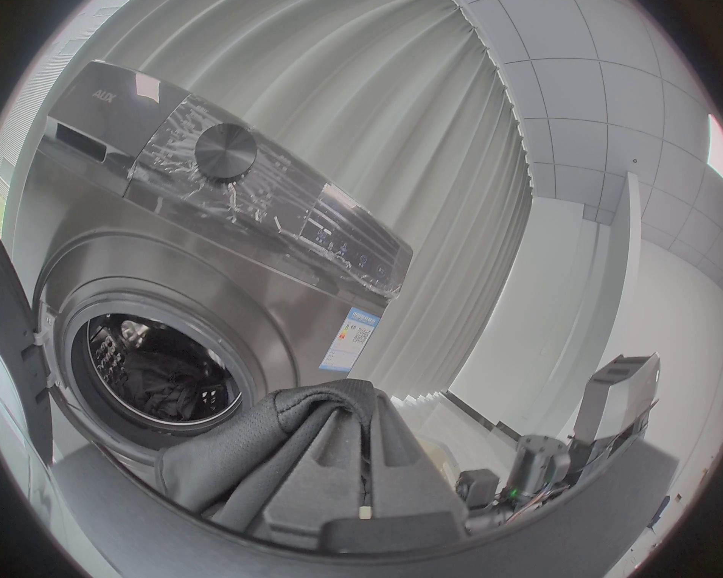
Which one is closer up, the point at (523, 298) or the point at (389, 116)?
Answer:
the point at (389, 116)
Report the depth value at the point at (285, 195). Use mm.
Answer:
186 mm
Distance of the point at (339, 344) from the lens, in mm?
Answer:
294 mm
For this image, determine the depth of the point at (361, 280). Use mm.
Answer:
266 mm
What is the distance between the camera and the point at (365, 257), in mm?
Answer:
262 mm
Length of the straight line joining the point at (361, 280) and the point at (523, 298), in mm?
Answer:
2498 mm
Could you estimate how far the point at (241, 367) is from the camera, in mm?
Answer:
227 mm
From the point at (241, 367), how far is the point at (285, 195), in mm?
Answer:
223 mm
